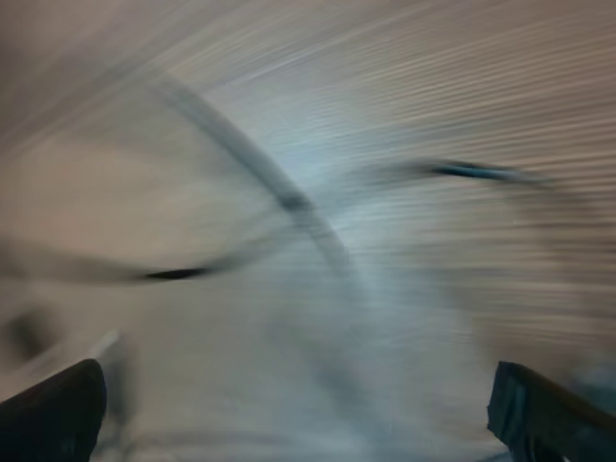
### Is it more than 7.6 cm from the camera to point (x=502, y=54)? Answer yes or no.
yes

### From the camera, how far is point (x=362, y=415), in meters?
0.184 m

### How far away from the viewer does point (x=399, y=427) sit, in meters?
0.173 m

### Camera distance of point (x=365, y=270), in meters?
0.186 m

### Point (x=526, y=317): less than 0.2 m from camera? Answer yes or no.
yes

